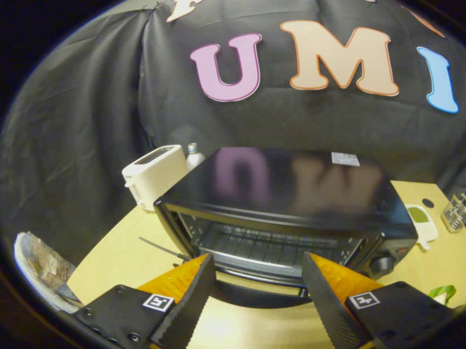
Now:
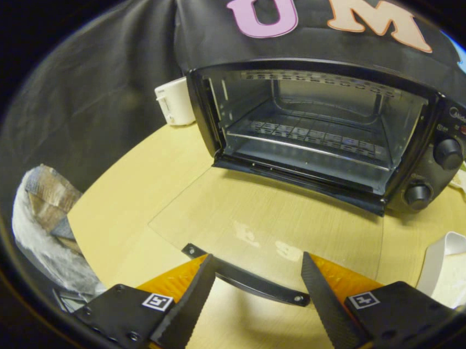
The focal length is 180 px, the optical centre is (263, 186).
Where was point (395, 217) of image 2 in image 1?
hidden
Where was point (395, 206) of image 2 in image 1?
hidden
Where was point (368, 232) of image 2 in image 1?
hidden
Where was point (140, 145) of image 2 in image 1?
[117, 226]
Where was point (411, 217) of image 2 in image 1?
hidden
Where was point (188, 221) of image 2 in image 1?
hidden
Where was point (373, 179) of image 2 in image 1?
hidden
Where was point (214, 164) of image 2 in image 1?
hidden
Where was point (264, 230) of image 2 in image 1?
[246, 319]
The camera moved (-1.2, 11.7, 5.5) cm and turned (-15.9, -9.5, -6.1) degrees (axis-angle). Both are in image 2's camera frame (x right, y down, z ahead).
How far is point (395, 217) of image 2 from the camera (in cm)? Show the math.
Same point in image 1: hidden, so can't triangulate
Depth by eye ≈ 21.0 cm
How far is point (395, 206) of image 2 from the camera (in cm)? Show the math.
Same point in image 1: hidden, so can't triangulate
Depth by eye ≈ 18.8 cm
